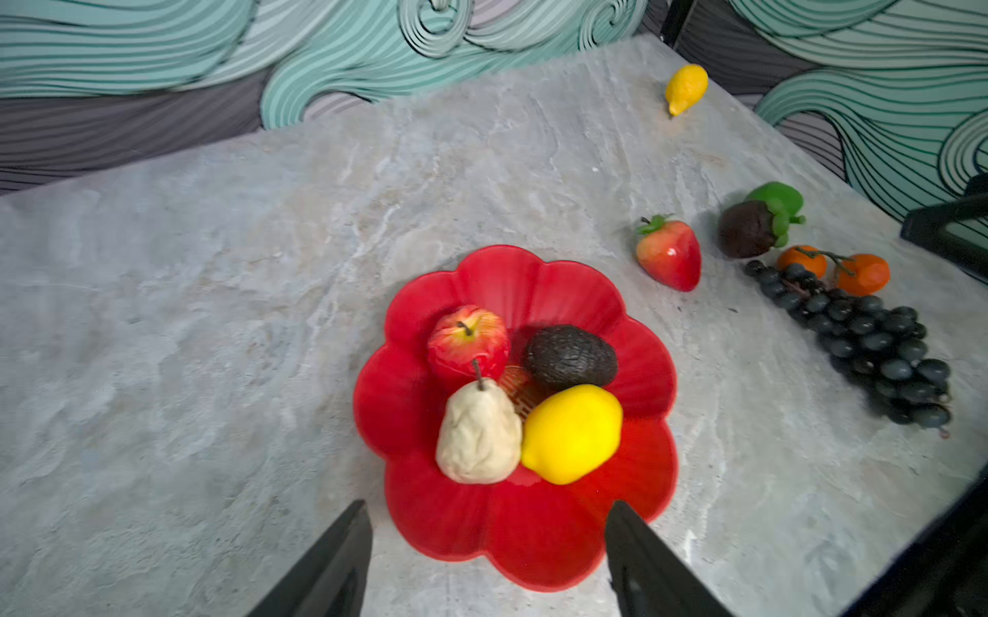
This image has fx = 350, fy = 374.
Query: Along a one-metre shelf, which could you line up fewer of, end to end: the yellow fruit at (571, 438) or the bowl at (530, 523)?
A) the bowl B) the yellow fruit
Result: A
Query: Which of the bowl at (530, 523) or the yellow fruit at (571, 438) would a compact lightbox less easily hold for photographing?
A) the bowl B) the yellow fruit
Result: A
